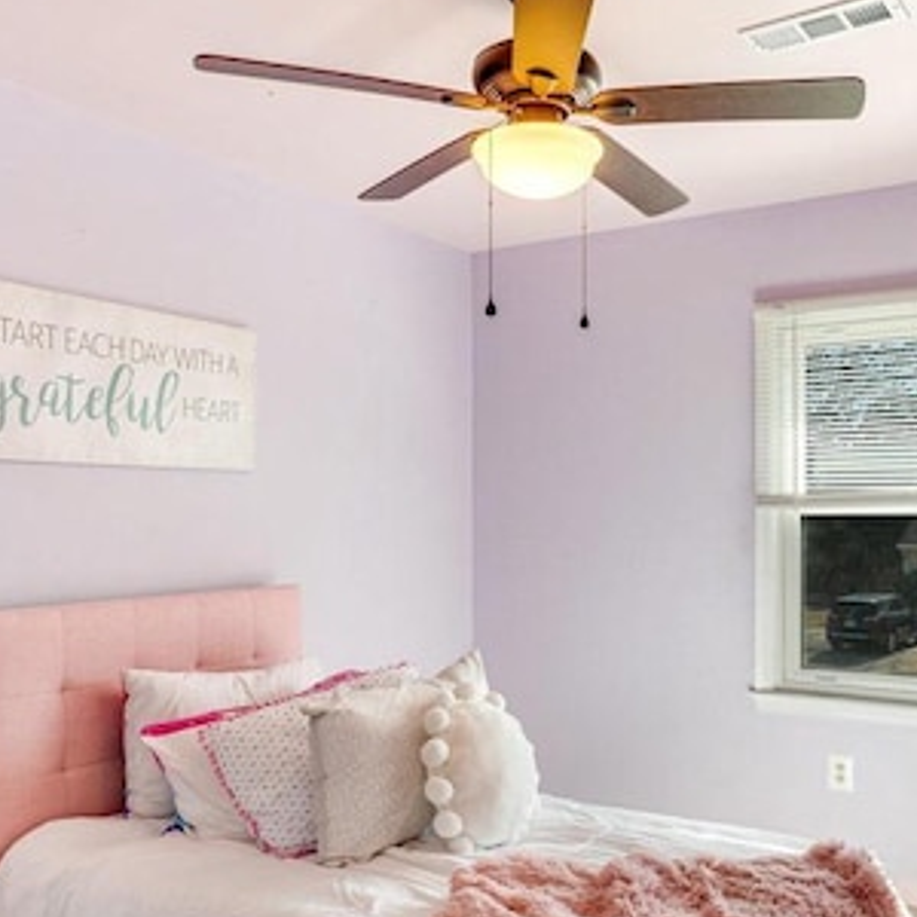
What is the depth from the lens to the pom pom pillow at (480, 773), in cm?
250.2
